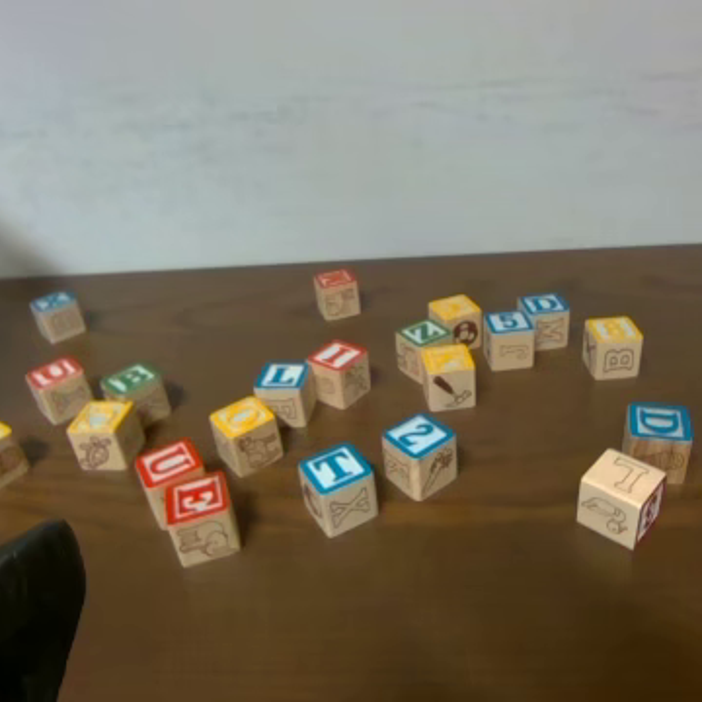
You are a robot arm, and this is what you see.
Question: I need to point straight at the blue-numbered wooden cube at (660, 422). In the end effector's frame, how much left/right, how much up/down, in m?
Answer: 0.139 metres right, 0.104 metres down.

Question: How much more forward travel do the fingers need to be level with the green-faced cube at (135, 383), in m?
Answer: Approximately 0.288 metres.

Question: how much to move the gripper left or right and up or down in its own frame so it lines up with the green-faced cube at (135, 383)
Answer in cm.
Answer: 17.0 centimetres left, 11.8 centimetres down.

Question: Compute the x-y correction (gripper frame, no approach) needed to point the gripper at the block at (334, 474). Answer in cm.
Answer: 3.2 centimetres left, 11.9 centimetres down.

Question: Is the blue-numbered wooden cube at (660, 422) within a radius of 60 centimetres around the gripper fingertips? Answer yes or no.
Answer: Yes.

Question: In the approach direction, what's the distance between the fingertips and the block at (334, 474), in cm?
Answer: Approximately 19.1 centimetres.

